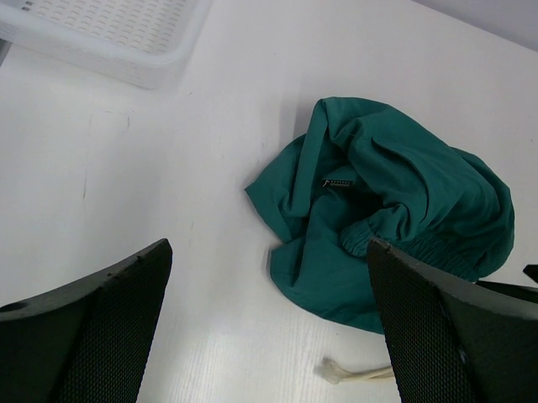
- What's the distance from the claw tips to the basket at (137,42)?
- The basket lies roughly 397 mm from the fingertips.
- from the fingertips, is the cream drawstring under 410 mm away
- Yes.
